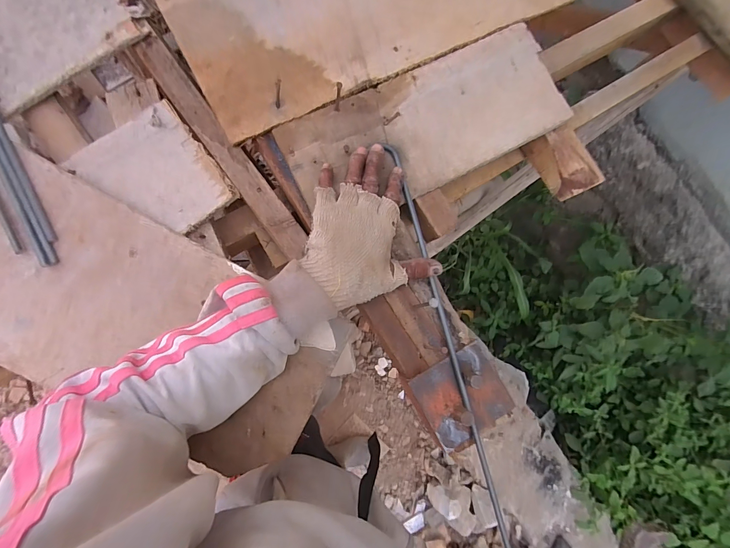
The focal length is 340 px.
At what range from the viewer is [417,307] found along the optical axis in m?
0.405

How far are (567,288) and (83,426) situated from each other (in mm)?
1633

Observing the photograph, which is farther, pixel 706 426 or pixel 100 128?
pixel 706 426

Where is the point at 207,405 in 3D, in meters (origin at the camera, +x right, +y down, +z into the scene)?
(-0.139, 0.116, 0.301)

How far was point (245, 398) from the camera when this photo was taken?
0.326 metres

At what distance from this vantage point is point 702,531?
1468mm

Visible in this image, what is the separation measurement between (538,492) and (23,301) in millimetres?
1722

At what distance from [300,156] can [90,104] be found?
0.861ft

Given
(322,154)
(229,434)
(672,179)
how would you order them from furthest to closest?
(672,179) → (322,154) → (229,434)

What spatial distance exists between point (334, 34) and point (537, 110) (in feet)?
0.899

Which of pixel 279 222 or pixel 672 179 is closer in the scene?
pixel 279 222

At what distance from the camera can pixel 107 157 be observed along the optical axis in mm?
393

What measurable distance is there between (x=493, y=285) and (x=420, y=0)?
60.63 inches

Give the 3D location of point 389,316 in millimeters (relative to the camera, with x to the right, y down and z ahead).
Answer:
(29, 51, 403)

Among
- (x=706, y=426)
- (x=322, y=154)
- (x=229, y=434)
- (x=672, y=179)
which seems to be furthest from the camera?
(x=706, y=426)

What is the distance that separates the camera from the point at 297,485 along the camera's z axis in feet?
1.376

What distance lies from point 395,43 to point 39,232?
46.3cm

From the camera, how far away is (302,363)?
0.382m

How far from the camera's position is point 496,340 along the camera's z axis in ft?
5.829

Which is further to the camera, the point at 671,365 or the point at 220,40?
the point at 671,365

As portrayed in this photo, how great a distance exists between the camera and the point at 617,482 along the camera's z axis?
4.803 ft

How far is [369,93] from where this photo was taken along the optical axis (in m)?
0.426

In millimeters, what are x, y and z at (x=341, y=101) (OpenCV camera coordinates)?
(-29, -212, 419)
